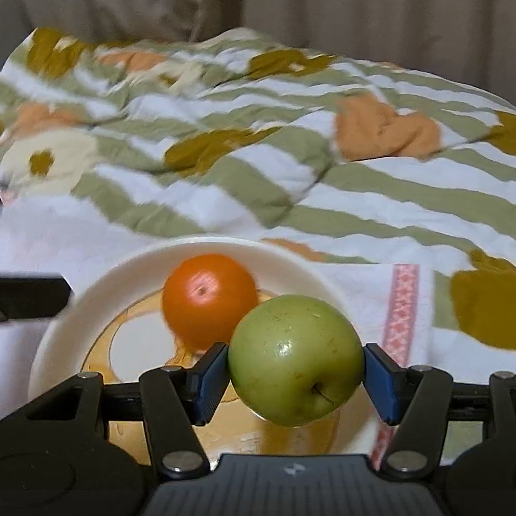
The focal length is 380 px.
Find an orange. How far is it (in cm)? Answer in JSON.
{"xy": [208, 297], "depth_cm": 20.2}
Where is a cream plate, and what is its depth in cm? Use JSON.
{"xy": [93, 293], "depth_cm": 22.7}
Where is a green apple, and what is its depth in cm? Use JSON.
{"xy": [296, 360], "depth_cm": 11.8}
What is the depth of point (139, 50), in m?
0.953
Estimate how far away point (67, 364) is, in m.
0.204
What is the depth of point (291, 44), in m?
1.172
